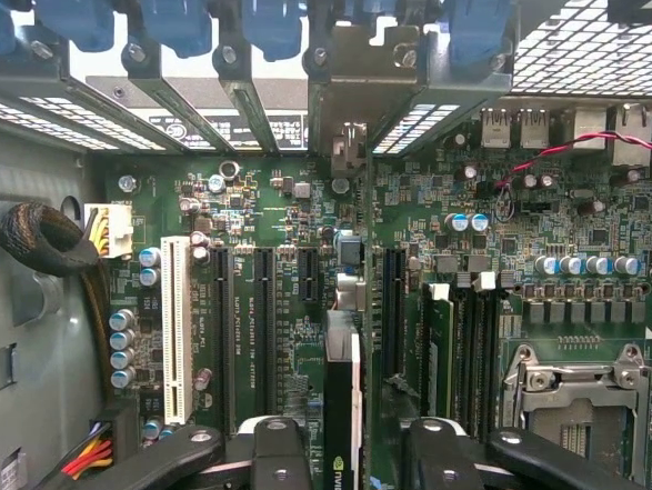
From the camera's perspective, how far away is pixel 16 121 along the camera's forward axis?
0.446 ft

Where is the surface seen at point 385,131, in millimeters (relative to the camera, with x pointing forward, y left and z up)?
(148, -20, 38)

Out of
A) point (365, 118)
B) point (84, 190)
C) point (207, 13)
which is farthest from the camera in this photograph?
point (84, 190)

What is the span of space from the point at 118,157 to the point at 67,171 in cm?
2.5

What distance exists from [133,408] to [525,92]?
221mm

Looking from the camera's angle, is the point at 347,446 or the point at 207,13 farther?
the point at 347,446

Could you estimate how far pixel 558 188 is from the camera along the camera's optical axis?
0.213m

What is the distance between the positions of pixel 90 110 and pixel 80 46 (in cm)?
3.8

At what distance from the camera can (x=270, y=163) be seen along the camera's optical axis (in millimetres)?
208

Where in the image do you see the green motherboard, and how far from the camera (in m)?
(273, 228), 0.209 m

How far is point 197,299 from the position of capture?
20.8 centimetres

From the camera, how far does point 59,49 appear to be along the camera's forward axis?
97 mm

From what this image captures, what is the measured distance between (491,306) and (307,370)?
0.311 feet

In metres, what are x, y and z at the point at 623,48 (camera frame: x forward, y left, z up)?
(0.129, -0.088, 0.058)

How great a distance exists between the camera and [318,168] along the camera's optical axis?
209mm

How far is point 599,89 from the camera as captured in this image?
0.554ft

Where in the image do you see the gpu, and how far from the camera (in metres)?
(341, 409), 0.140 metres

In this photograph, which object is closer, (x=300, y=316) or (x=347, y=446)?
(x=347, y=446)

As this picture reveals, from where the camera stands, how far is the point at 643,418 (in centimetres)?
22.0
